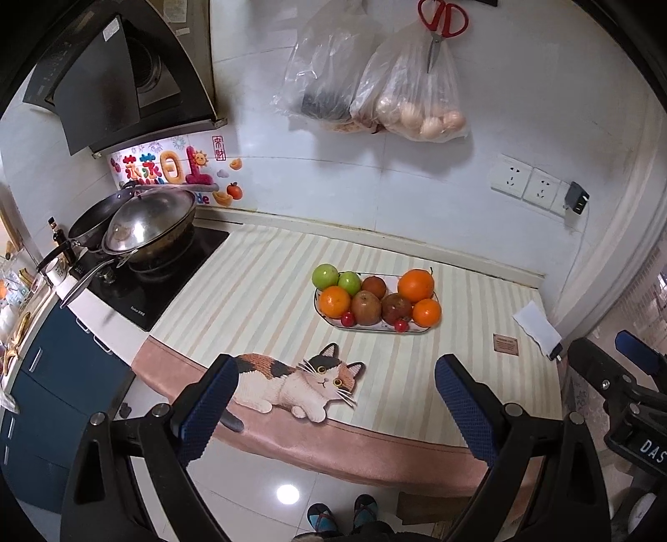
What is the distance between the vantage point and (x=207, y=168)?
68.4 cm

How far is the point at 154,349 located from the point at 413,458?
57.6 centimetres

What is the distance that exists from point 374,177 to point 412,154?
112 mm

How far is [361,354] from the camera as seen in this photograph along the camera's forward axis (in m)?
0.486

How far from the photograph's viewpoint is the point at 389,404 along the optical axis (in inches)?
16.25

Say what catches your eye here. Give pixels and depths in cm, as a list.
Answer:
- white oval plate (377, 329): 51.2 cm
- white cloth (535, 327): 49.8 cm
- lid (148, 225): 49.9 cm

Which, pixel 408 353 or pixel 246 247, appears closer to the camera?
pixel 408 353

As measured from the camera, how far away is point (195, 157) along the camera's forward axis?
0.660m

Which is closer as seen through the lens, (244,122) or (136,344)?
(136,344)

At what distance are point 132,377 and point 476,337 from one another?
170.8 centimetres

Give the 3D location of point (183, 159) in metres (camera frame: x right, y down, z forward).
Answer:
(-0.506, -0.413, 0.672)

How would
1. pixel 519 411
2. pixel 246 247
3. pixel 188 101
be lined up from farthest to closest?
pixel 246 247
pixel 188 101
pixel 519 411

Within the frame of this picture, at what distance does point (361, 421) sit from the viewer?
0.392m

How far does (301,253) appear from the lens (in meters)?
0.687

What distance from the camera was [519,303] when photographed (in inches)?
22.50

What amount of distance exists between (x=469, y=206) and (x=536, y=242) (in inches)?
9.11

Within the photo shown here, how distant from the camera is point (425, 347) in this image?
19.43 inches

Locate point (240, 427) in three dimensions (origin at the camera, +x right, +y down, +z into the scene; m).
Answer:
(-0.165, 0.253, 0.374)
